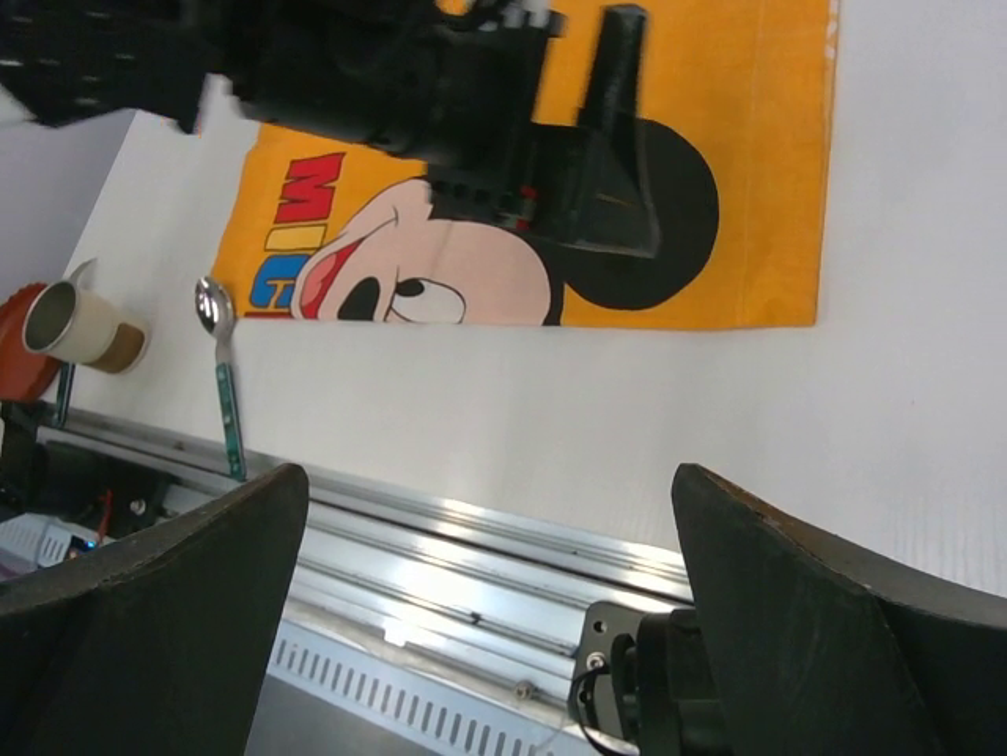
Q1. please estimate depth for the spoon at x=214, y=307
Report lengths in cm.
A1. 60.8 centimeters, roughly.

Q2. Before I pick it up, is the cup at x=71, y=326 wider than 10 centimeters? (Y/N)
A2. N

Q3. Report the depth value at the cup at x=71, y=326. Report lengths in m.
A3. The camera is 0.575 meters from the cup at x=71, y=326.

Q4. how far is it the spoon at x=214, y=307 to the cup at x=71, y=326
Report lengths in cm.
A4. 12.7 centimeters

